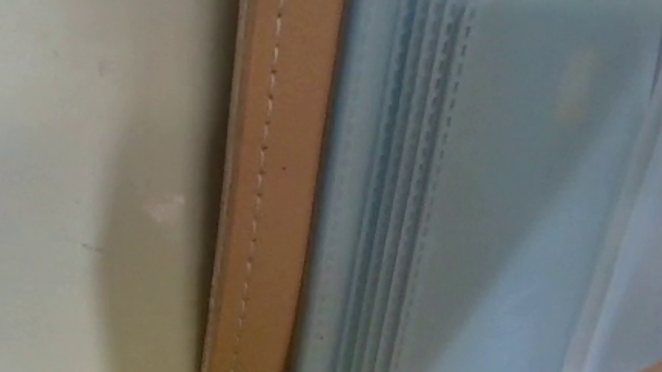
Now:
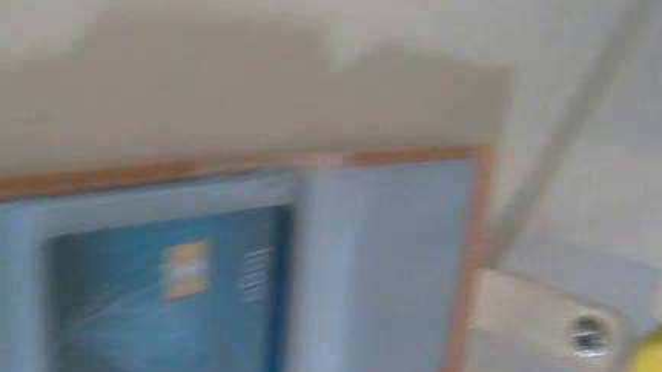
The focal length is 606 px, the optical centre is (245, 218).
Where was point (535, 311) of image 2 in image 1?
out of view
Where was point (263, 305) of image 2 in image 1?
[619, 147]
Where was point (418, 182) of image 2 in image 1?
out of view
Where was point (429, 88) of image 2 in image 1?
out of view
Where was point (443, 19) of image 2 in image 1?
out of view
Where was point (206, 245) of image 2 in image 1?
[604, 50]
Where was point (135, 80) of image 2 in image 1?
out of view
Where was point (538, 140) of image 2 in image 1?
out of view
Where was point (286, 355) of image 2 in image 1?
[612, 220]
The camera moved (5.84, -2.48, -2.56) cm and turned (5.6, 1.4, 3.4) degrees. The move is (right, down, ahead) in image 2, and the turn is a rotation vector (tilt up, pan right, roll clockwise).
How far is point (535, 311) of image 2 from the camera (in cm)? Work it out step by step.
In image 1: out of view, so can't triangulate
Depth ≈ 18.2 cm
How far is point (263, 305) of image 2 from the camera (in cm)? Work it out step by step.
In image 1: (619, 147)
Lens distortion: small
Corrected for the turn = (619, 147) rotated by (-5.6, -1.4, -3.4) degrees = (593, 186)
Disparity in x = 593 - 263 = 330 px
Pixels from centre = 593 - 245 = 348 px
Depth = (focal length × move right - pixels from centre × move ahead) / disparity = (606 × 5.84 - 348 × (-2.56)) / 330 = (3539.04 - (-890.88)) / 330 = 4429.92 / 330 = 13.4 cm
